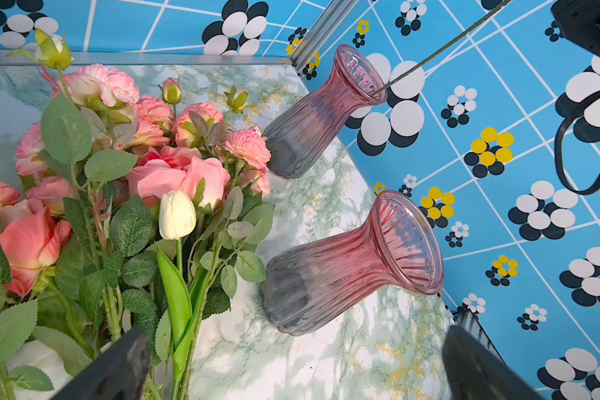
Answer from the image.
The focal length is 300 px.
Operator: How far does the TCP still need to travel forward to reach the level of the ribbed pink vase at <325, 274>?
A) 8.9cm
B) 18.3cm
Robot: B) 18.3cm
Operator: How deep is the pink bloom at <244, 144> relative to the fingertips, in the gripper's pointing direction?
A) 29.9cm
B) 48.4cm
Robot: A) 29.9cm
Operator: If the end effector travels 20cm straight along where it's pointed, does it stop short of the broad green leaf at <5, 334>?
A) No
B) Yes
Robot: A) No
Operator: In which lateral direction, left or right, does the broad green leaf at <5, 334> sit relative to the gripper?
A) left
B) right
Robot: A) left
